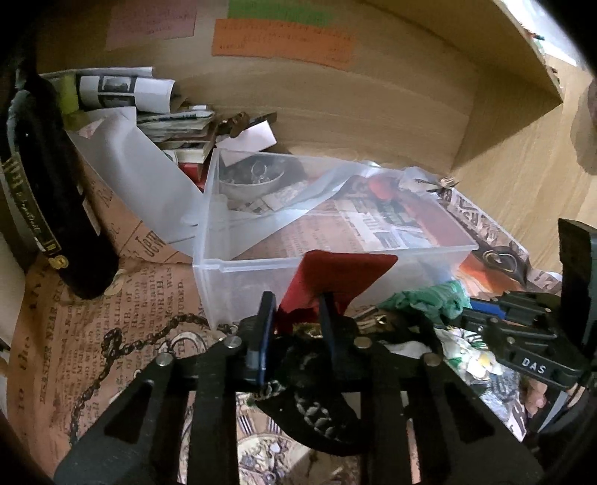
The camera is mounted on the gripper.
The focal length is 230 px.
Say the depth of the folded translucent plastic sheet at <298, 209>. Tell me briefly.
It's about 29.8 cm away.

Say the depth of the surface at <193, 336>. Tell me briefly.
It's about 15.8 cm away.

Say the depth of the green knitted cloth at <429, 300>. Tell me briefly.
It's about 16.7 cm away.

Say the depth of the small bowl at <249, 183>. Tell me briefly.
It's about 27.1 cm away.

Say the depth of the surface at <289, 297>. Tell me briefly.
It's about 11.2 cm away.

